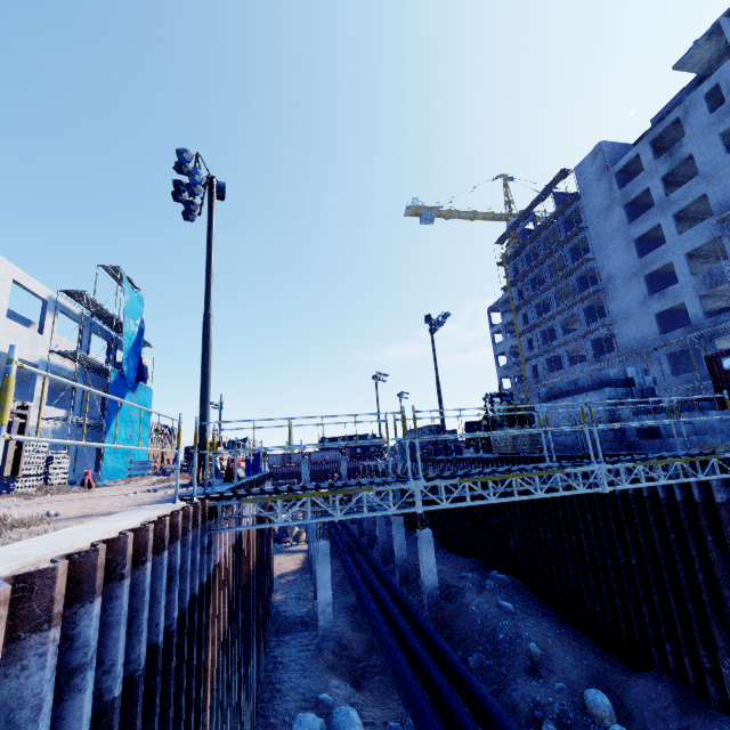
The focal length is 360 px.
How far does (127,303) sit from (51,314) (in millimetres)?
6061

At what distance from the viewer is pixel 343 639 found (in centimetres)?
1688

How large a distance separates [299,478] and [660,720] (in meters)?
63.7

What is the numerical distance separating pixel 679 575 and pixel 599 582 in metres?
3.30

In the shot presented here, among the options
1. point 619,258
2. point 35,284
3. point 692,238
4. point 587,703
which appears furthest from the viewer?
point 619,258

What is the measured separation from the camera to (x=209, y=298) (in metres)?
12.9

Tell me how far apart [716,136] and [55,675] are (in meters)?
45.7

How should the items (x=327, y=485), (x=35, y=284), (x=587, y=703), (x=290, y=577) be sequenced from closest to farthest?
(x=327, y=485), (x=587, y=703), (x=35, y=284), (x=290, y=577)

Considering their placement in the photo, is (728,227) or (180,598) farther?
(728,227)

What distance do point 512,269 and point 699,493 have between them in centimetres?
5300

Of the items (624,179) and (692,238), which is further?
(624,179)

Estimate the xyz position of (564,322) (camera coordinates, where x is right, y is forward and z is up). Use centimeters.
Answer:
(2710, 4969, 582)

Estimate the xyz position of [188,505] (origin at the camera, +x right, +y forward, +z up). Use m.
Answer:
(-2.63, 5.45, -2.10)

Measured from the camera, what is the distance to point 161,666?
12.8 ft

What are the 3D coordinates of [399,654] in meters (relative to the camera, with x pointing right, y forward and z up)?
(1.18, 12.35, -9.78)

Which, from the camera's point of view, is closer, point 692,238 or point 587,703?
point 587,703

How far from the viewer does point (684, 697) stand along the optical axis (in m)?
9.72

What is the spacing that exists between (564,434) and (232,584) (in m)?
13.4

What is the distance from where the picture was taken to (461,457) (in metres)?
23.0

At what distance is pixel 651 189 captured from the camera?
115ft

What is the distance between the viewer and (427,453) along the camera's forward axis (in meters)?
31.7

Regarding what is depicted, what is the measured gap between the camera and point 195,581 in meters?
5.32

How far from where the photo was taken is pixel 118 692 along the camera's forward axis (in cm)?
296
